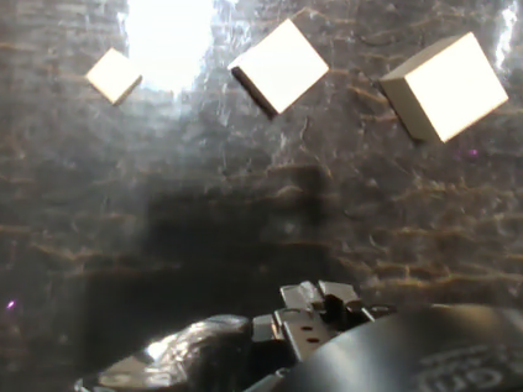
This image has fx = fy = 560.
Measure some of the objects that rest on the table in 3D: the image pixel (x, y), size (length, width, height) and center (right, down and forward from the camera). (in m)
1. white cube: [445, 88], [0.066, 0.066, 0.058], [0.138, -0.087, 0.461] m

